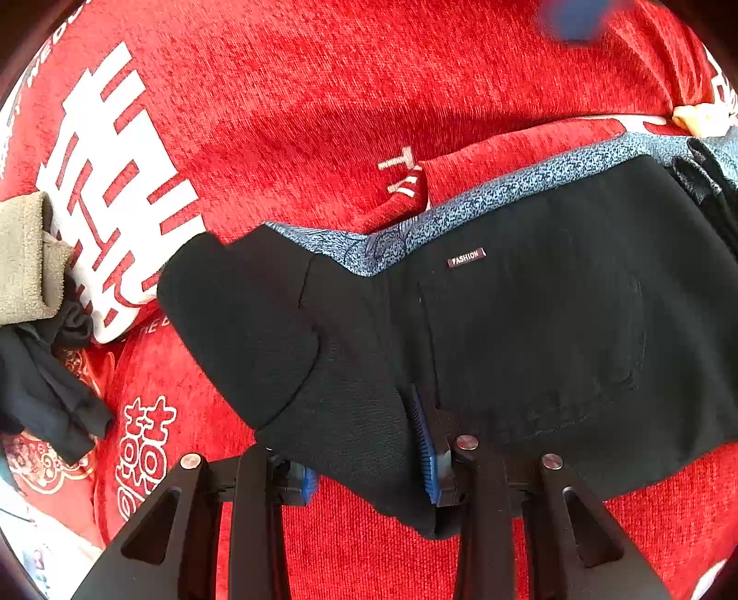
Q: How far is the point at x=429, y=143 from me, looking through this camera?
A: 21.4cm.
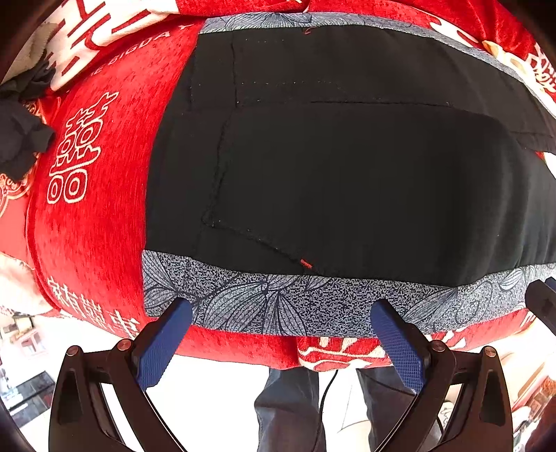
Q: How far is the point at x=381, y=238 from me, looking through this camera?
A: 17.1cm.
